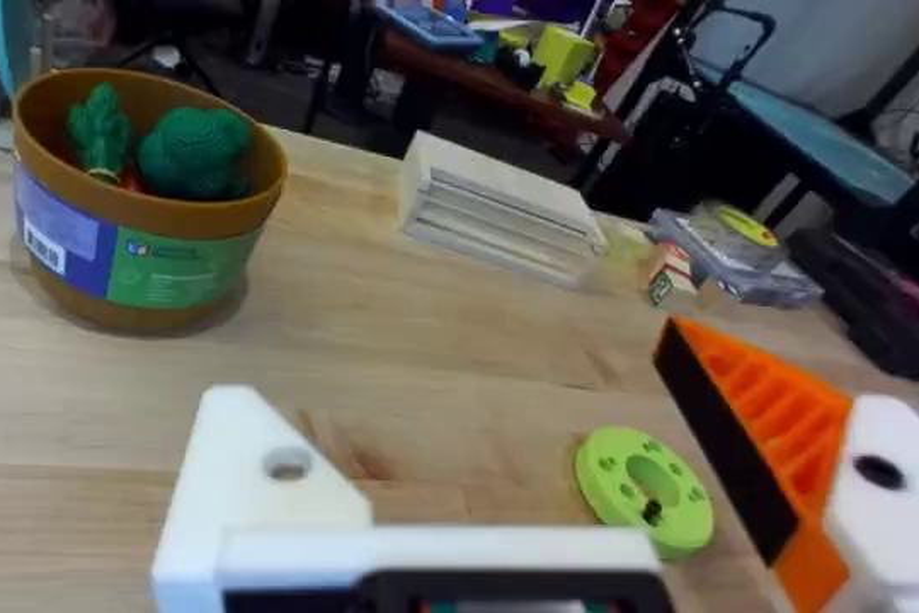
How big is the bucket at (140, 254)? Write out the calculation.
True span: about 12.8 cm
Edge pixels: (16, 200), (276, 200)
Span in the image = 276 - 16 = 260 px
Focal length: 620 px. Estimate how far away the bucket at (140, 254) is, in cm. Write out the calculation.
Distance from the camera = focal length * true span / span in the image = 620 * 12.8 / 260 = 30.5 cm
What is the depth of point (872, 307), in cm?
73.9
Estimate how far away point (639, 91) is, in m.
2.575
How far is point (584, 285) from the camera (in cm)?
60.5
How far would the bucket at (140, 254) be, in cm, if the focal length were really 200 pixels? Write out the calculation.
Distance from the camera = focal length * true span / span in the image = 200 * 12.8 / 260 = 9.8 cm
